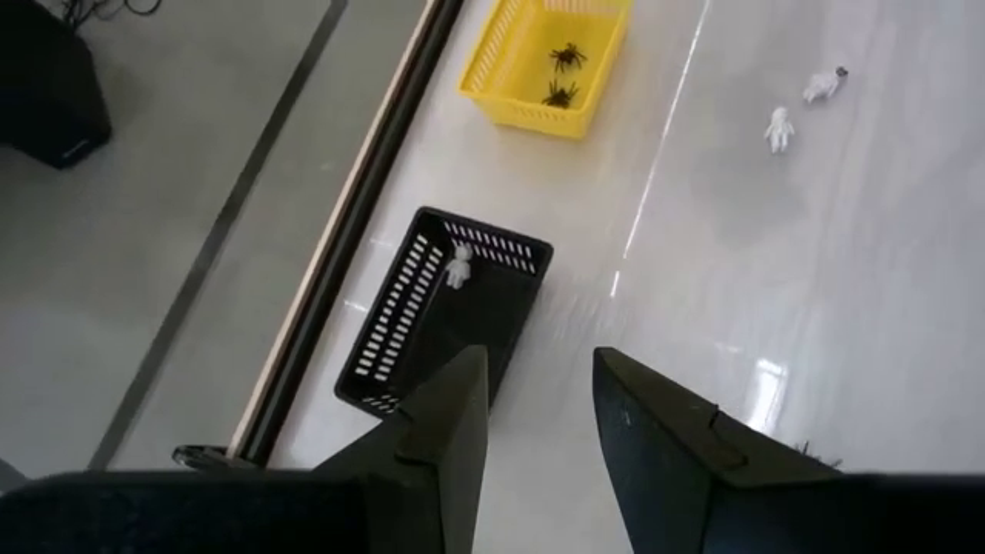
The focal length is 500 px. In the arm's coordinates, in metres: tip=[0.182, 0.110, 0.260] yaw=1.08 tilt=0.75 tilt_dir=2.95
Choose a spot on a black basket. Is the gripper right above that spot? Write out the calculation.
Black basket: pixel (439, 313)
Spot straight below the gripper: (613, 438)
Offset right in the picture ≈ -0.130 m
Offset up in the picture ≈ 0.098 m
Picture right, in the arm's axes = (cos(yaw), sin(yaw)) = (cos(1.08), sin(1.08)) = (0.471, 0.882)
Picture up, in the arm's axes = (-sin(yaw), cos(yaw)) = (-0.882, 0.471)
Move = offset right * picture right + offset up * picture up = -0.130 * (0.471, 0.882) + 0.098 * (-0.882, 0.471) = (-0.148, -0.069) m
Target = tip + move = (0.182, 0.110) + (-0.148, -0.069) = (0.034, 0.041) m
Length of the move = sqrt((-0.148)^2 + (-0.069)^2) = 0.163 m
Lined up (within 0.02 m)? 0.163 >= 0.02, so no
